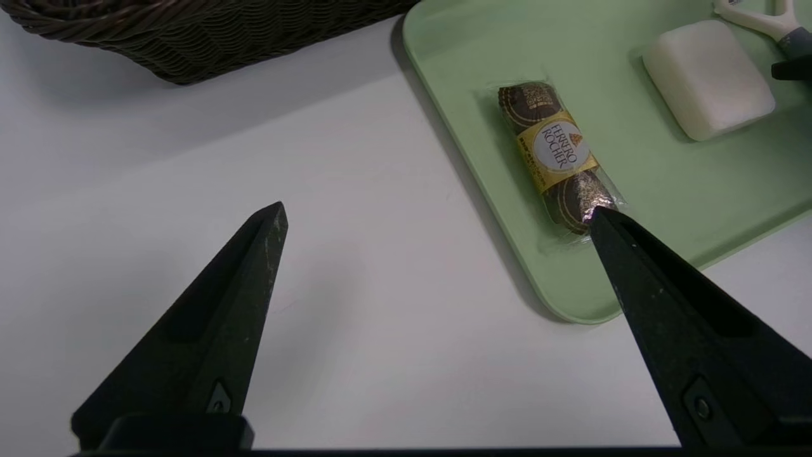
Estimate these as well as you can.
| straight-line distance the green tray located at (714, 191) to the gold label located at (556, 153) (mm) | 138 |
| the gold label located at (556, 153) physical width (mm) | 38 |
| grip width for the soap located at (706, 77) (mm) | 66 |
